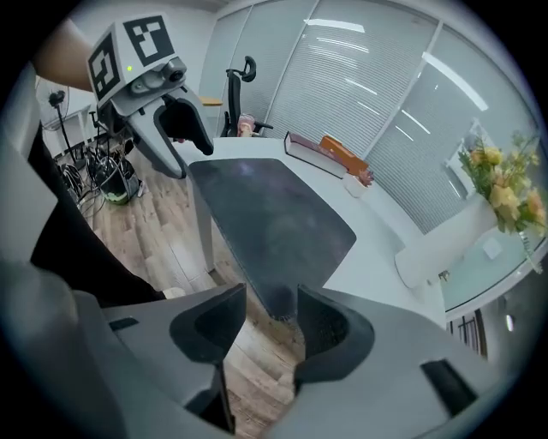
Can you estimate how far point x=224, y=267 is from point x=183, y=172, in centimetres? Roughly 83.3 centimetres.
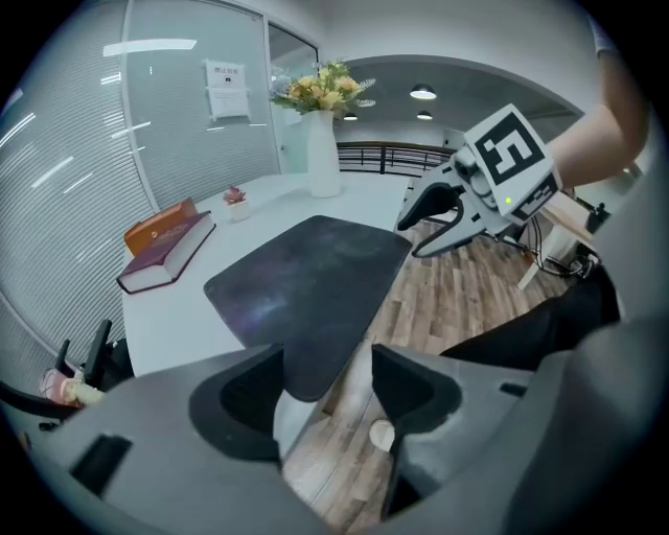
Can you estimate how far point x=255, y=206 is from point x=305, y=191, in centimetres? Roughly 17.8 centimetres.
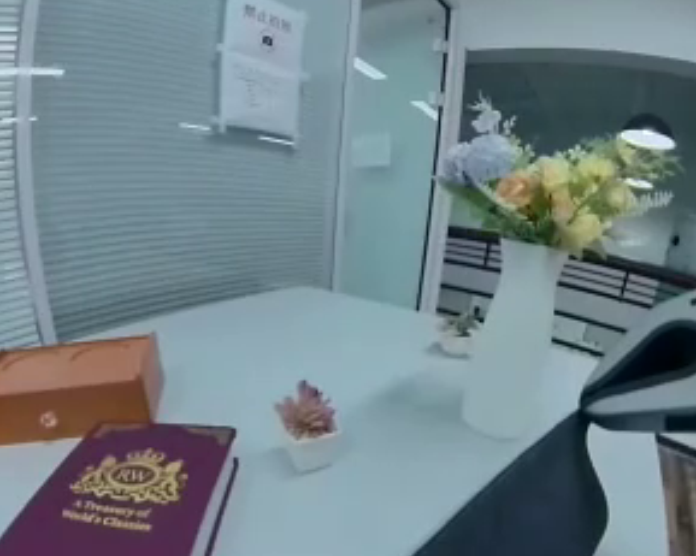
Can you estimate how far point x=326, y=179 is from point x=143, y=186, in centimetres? Roughly 73.6 centimetres.
